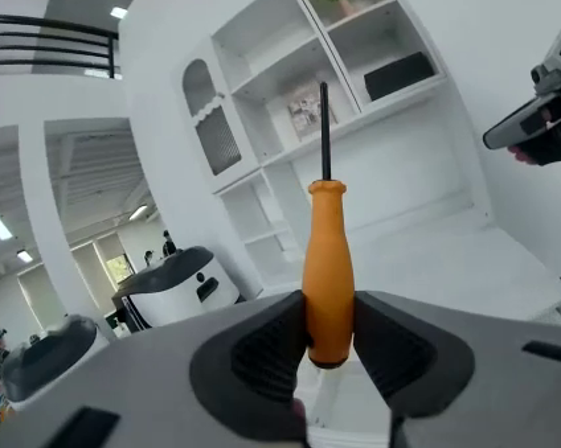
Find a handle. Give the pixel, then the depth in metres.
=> (328, 272), 0.103 meters
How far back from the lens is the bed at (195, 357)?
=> There isn't a bed in this view.
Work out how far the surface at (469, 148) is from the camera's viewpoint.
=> Looks like 0.417 meters.
